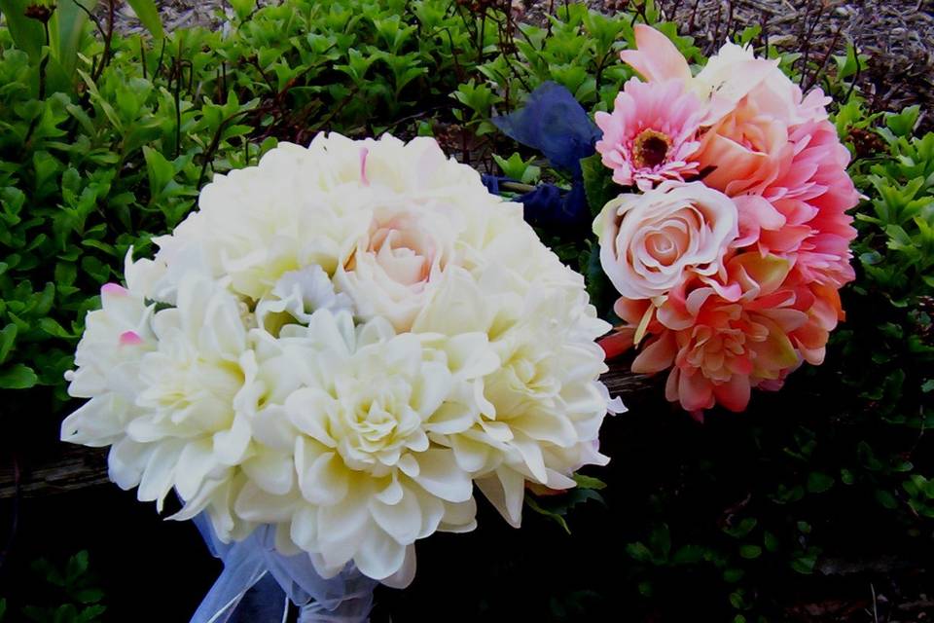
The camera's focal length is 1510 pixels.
Between the white flower cluster @ x=345, y=355 and the spot at x=392, y=119, the one closer to the camera is the white flower cluster @ x=345, y=355.
From the lens, the pink gerbera daisy @ x=651, y=133 is about 863mm away.
From the viewpoint of this photo, the blue ribbon @ x=559, y=148 is 936mm away.
Along the camera's viewing axis, the peach rose @ x=664, y=237 is 841mm out.
